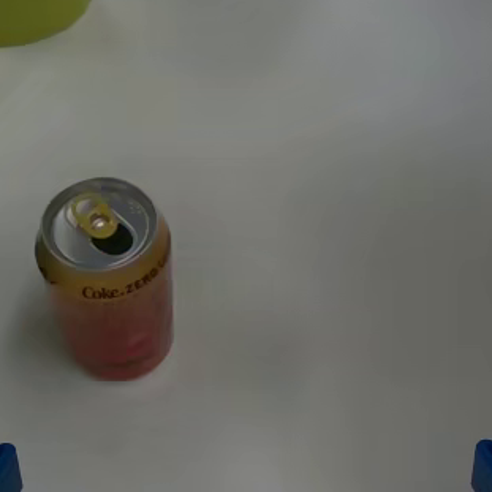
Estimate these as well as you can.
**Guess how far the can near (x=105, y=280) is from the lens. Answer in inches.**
The estimated depth of the can near (x=105, y=280) from the camera is 11.2 in.

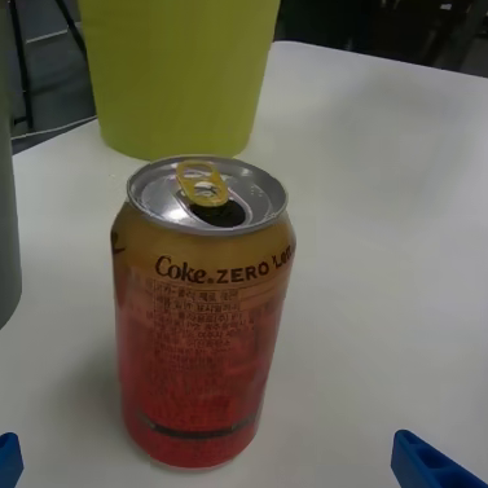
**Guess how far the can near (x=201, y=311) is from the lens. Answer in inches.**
The estimated depth of the can near (x=201, y=311) from the camera is 6.6 in.

